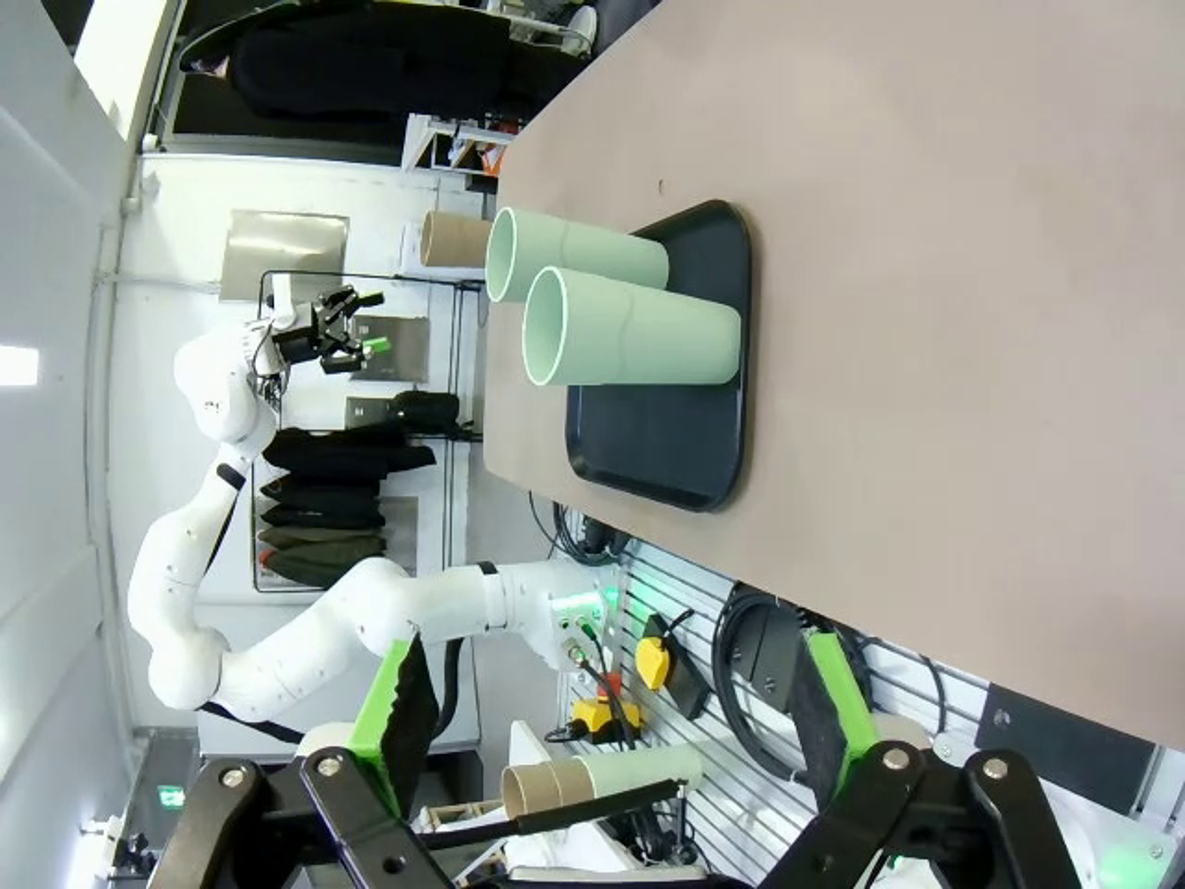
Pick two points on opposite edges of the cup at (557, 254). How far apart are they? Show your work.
True size ≈ 17.1 cm
Opposite edges: (486, 254), (665, 254)
Apparent size = 665 − 486 = 179 px
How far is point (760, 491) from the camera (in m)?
0.502
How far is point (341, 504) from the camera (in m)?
3.890
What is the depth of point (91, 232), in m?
2.824
